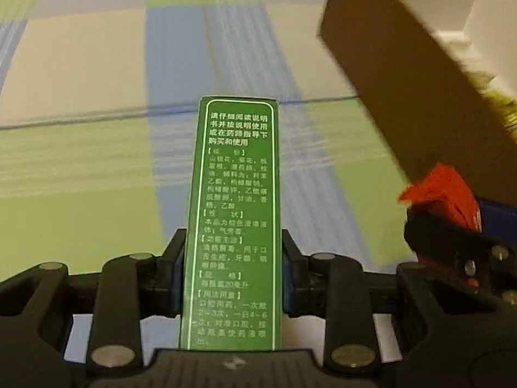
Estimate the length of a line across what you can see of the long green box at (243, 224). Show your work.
True size ~ 2.8 cm
Edge pixels: (188, 222), (280, 226)
Size in the image = sqrt((280 - 188)**2 + (226 - 222)**2) = 92 px
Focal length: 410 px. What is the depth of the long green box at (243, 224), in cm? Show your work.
Distance = focal length * true size / size in the image = 410 * 2.8 / 92 = 12.5 cm
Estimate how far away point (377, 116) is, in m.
0.359
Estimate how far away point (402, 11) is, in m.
0.298
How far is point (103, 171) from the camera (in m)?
0.303
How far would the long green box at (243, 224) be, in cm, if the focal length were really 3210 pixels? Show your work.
Distance = focal length * true size / size in the image = 3210 * 2.8 / 92 = 97.7 cm
